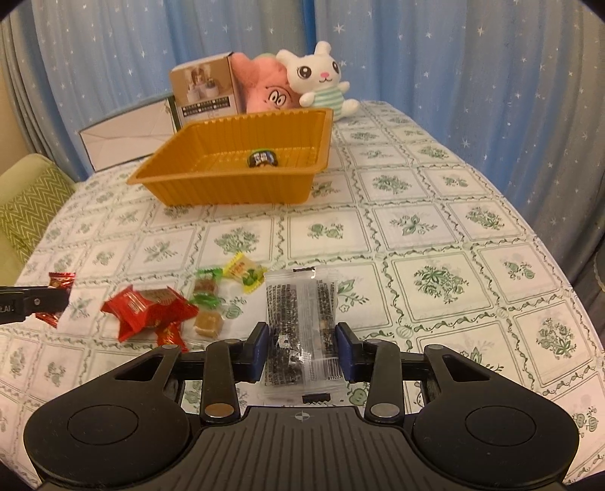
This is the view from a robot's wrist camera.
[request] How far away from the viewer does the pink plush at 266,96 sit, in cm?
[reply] That's 50.9 cm.
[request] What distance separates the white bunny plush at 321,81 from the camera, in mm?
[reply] Roughly 472 mm.
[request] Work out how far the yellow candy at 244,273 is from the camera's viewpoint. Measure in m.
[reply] The depth is 0.258 m.
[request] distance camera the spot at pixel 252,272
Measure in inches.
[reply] It's 10.2 in away.
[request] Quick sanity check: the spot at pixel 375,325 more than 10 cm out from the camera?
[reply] yes
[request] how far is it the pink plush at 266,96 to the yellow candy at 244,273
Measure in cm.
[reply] About 43.0 cm apart.
